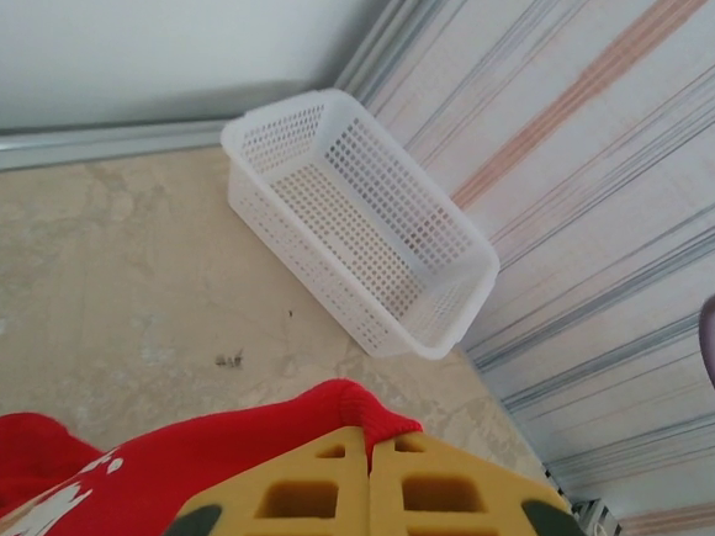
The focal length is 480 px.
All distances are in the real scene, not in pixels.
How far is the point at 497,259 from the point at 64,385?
534 millimetres

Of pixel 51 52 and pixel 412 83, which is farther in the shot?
pixel 412 83

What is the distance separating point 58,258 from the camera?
456mm

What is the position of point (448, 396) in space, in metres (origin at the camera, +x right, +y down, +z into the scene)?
(0.121, 0.171, 0.638)

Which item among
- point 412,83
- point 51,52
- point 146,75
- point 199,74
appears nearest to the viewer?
point 51,52

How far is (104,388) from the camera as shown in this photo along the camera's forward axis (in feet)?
1.375

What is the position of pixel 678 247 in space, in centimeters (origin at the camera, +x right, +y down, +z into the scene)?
(37.3, -2.4, 54.9)

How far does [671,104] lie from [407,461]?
594 mm

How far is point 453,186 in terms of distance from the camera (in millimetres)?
712

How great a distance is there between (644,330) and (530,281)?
0.502 feet

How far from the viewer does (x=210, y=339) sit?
49.8 cm

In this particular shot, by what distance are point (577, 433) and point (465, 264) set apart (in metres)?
0.295

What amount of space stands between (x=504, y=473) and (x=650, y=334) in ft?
2.062

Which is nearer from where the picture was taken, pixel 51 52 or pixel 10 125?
pixel 51 52

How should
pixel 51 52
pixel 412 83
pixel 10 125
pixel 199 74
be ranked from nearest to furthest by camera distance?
1. pixel 51 52
2. pixel 10 125
3. pixel 199 74
4. pixel 412 83

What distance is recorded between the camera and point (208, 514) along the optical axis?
0.203 feet

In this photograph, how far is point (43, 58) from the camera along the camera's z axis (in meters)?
0.502

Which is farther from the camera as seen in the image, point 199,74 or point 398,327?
point 199,74

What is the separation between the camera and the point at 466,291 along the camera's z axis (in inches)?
25.13

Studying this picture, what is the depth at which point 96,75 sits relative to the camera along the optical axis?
1.825ft

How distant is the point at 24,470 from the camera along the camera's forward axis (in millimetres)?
344

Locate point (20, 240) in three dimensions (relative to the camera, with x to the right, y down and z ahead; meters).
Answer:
(-0.313, -0.025, 0.445)

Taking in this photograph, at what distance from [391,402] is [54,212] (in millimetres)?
419
